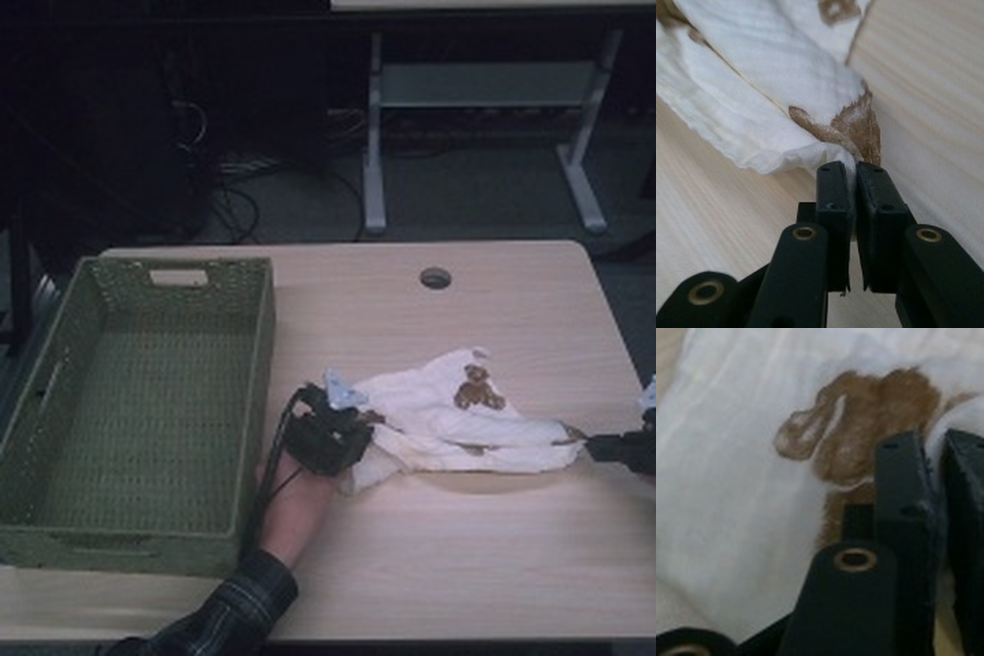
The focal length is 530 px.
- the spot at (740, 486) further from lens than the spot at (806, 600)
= yes
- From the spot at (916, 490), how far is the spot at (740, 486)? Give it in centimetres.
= 4.9
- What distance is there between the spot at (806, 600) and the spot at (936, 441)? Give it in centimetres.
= 6.1
